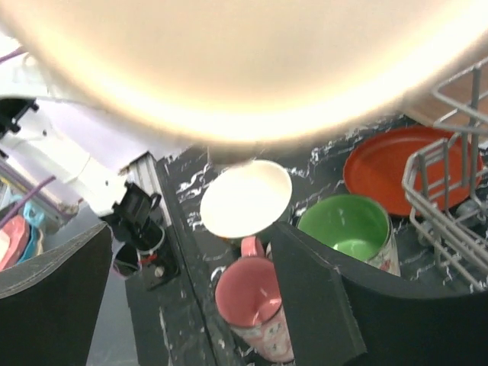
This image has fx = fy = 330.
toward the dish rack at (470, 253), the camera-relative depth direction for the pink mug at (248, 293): closer
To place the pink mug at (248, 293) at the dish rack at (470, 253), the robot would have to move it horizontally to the right in the image.
